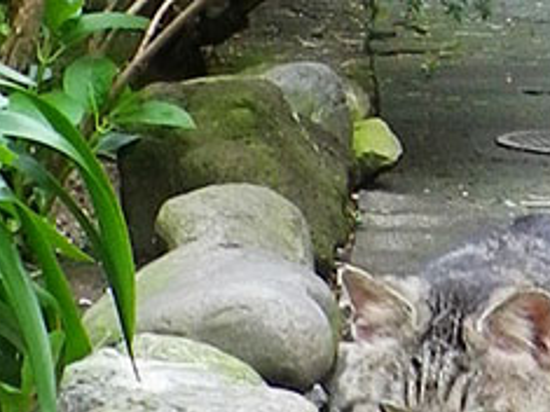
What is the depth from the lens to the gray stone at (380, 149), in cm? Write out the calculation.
Opposite edges: (369, 117), (369, 175)
Actual span parallel to the image plane ≈ 23.1 cm
Apparent span = 175 - 117 = 58 px
Focal length ≈ 2040 px
Depth = focal length * actual span / apparent span = 2040 * 23.1 / 58 = 812.5 cm
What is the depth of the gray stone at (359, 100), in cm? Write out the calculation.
Opposite edges: (348, 75), (361, 119)
Actual span parallel to the image plane ≈ 19.7 cm
Apparent span = sqrt((361 - 348)^2 + (119 - 75)^2) = 46 px
Depth = focal length * actual span / apparent span = 2040 * 19.7 / 46 = 873.7 cm
